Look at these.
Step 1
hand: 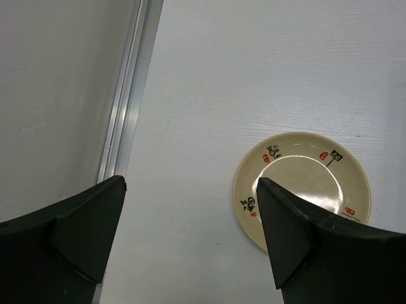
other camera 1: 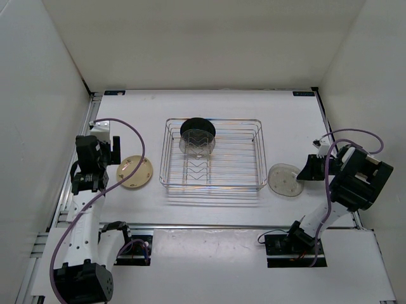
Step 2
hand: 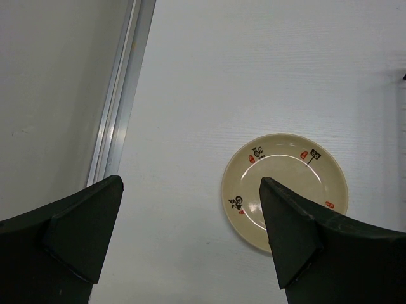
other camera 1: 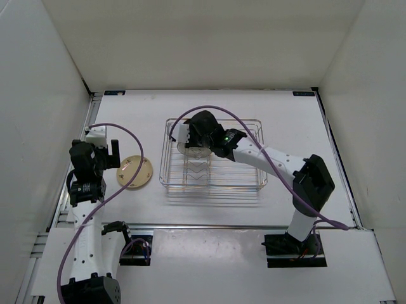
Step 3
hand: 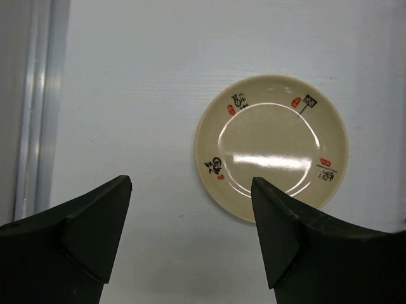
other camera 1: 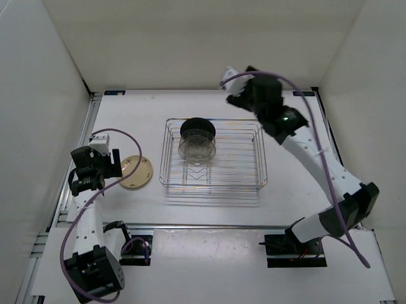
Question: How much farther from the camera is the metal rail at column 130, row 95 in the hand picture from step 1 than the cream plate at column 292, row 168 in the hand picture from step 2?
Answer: 10.9 cm.

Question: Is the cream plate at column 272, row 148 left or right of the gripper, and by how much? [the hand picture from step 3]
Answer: 8.4 cm to the right.

